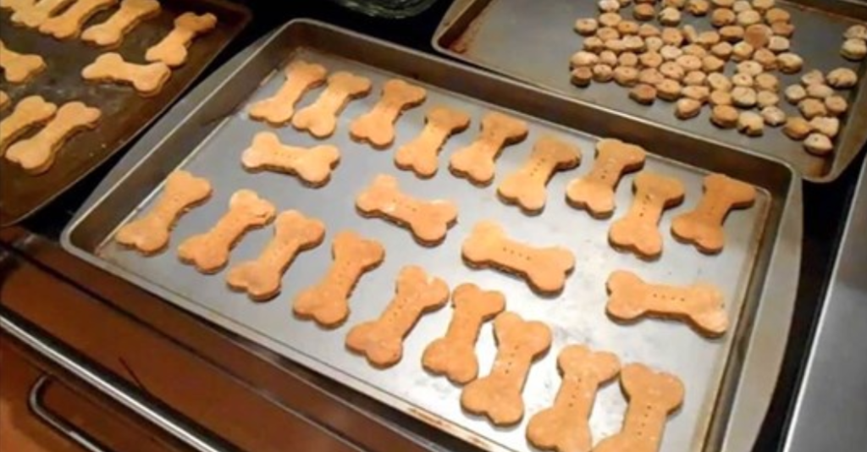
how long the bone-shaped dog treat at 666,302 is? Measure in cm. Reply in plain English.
Roughly 8.5 cm at its longest.
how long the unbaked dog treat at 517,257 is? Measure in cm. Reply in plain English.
Roughly 7.9 cm at its longest.
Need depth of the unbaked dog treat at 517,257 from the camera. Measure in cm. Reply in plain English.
It's 103.3 cm away.
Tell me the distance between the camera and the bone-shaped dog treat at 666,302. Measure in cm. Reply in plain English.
Looks like 99.3 cm.
